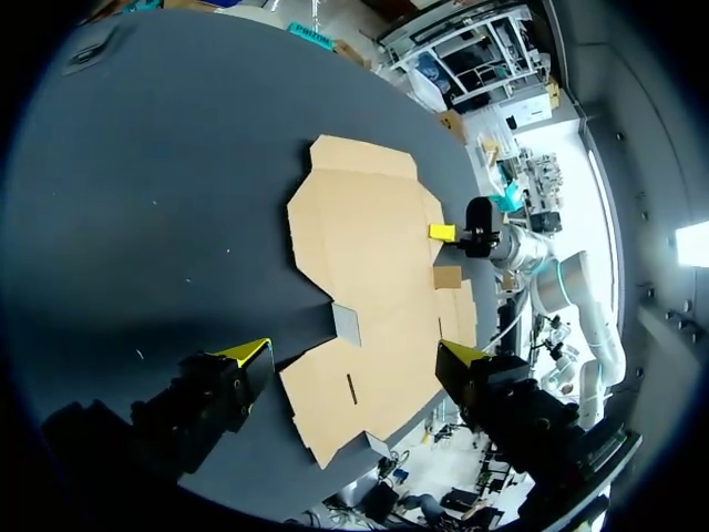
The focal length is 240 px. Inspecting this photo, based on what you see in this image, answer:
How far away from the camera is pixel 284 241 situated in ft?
0.684

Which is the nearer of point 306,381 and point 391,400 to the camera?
point 306,381

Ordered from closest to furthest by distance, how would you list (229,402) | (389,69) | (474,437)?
(229,402), (389,69), (474,437)

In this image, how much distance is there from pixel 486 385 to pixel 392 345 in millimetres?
242

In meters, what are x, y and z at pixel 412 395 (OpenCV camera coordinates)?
(0.086, 0.207, 0.310)

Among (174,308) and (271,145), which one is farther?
(271,145)

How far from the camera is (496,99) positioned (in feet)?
8.405

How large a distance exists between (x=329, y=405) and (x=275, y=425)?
63mm

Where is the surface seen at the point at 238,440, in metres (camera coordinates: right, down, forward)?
(-0.104, 0.159, 0.141)

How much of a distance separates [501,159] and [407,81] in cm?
99.7

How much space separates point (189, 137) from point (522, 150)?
5.339 m

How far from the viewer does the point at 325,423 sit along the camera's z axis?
201mm

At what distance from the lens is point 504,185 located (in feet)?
4.176

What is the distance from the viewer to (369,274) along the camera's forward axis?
0.915 ft

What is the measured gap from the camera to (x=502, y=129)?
1.347 meters

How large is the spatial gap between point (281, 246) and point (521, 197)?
1.892 metres

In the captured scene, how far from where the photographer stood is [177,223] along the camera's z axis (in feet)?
0.467

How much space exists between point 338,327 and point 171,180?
0.212 meters

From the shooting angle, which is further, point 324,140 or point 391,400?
point 391,400

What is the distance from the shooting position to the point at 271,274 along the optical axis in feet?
0.644

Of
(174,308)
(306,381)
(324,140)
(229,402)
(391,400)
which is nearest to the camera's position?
(229,402)

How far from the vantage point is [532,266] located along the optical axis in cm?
40.7

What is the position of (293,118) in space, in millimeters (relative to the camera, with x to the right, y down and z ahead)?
(-74, -166, 229)
